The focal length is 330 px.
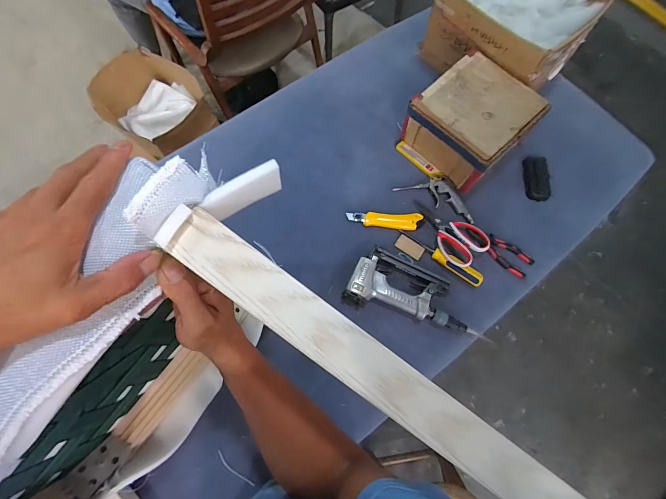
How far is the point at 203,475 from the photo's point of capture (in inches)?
24.01

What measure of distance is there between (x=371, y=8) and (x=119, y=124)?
159.8cm

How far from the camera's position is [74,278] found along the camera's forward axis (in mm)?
220

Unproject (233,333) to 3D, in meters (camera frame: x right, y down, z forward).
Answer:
(-0.097, 0.082, 0.324)

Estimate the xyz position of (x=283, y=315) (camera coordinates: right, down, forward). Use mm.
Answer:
(-35, 48, 238)

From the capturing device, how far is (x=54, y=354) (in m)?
0.22

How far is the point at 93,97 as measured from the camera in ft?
4.56

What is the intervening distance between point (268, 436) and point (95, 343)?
0.20m

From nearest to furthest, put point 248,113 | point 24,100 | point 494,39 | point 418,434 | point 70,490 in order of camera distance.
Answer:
point 418,434 < point 70,490 < point 494,39 < point 248,113 < point 24,100

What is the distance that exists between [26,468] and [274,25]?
1.53m

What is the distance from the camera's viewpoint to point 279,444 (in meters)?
0.35

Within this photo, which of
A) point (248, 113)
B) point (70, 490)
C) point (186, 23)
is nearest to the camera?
point (70, 490)

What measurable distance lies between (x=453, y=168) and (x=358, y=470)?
658mm

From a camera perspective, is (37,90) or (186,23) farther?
(37,90)

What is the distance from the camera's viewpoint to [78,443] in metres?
0.50

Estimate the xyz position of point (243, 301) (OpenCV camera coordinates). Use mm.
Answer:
(-65, 38, 240)

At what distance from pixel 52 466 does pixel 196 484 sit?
23.4 centimetres

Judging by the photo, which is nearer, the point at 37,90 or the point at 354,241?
the point at 354,241

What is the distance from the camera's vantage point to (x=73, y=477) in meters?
0.53

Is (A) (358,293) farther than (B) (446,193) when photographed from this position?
No

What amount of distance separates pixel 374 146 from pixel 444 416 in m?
0.70

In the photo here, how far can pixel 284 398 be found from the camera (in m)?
0.36

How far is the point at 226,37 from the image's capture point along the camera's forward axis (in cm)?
112.4
